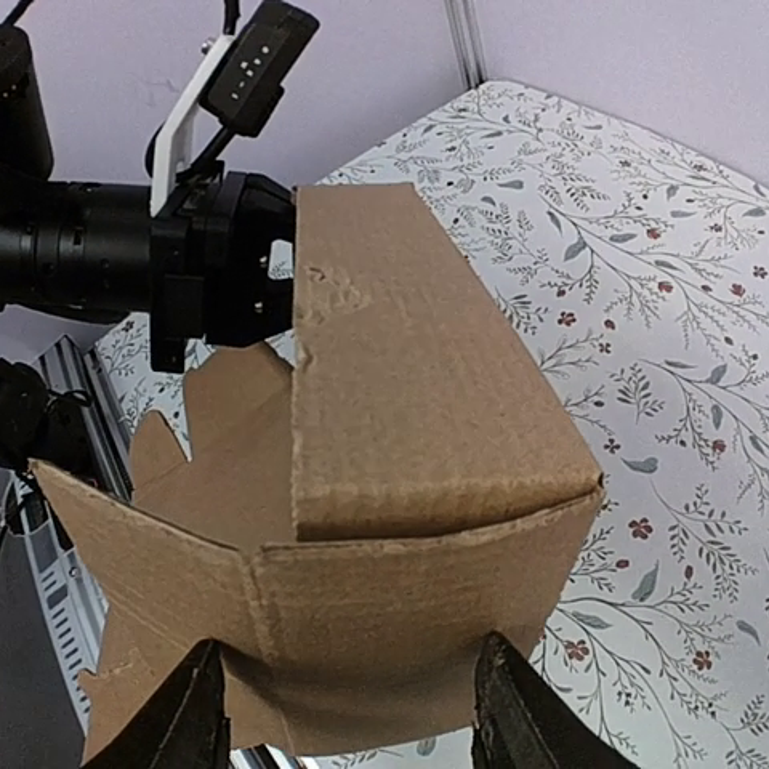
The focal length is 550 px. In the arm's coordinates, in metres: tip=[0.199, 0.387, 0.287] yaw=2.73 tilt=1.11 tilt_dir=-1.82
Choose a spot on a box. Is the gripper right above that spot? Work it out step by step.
Box: at (380, 505)
Where the gripper would land: (347, 662)
Gap right in the image: about 0.016 m
Gap up in the image: about 0.016 m
Image right, in the arm's axes = (cos(yaw), sin(yaw)) = (cos(2.73), sin(2.73)) = (-0.916, 0.400)
Image up, in the arm's axes = (-sin(yaw), cos(yaw)) = (-0.400, -0.916)
Move = gap right * image right + gap up * image up = 0.016 * (-0.916, 0.400) + 0.016 * (-0.400, -0.916) = (-0.021, -0.008) m
Target = tip + move = (0.199, 0.387) + (-0.021, -0.008) = (0.178, 0.379) m
Distance to move = sqrt((-0.021)^2 + (-0.008)^2) = 0.022 m
Lined up (within 0.02 m)? 0.022 >= 0.02, so no
